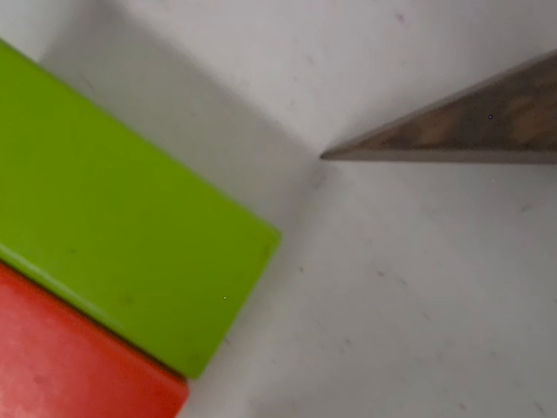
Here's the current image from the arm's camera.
Query: Which is the more faraway one, the spot at pixel (421,220) or the green block at (86,197)?
(A) the green block at (86,197)
(B) the spot at pixel (421,220)
Result: (B)
Query: which is deeper the spot at pixel (82,8) or the spot at pixel (518,344)
(A) the spot at pixel (518,344)
(B) the spot at pixel (82,8)
Result: (A)
Query: More than 20 centimetres between the camera and the spot at pixel (152,69)?
(A) Yes
(B) No
Result: (B)
Query: Compute the norm of the vector from the green block at (86,197) to the spot at pixel (421,220).
(A) 17 centimetres
(B) 8 centimetres
Result: (B)
Query: what is distance between the spot at pixel (520,259) and the spot at pixel (401,18)
(A) 12 centimetres
(B) 6 centimetres
Result: (B)
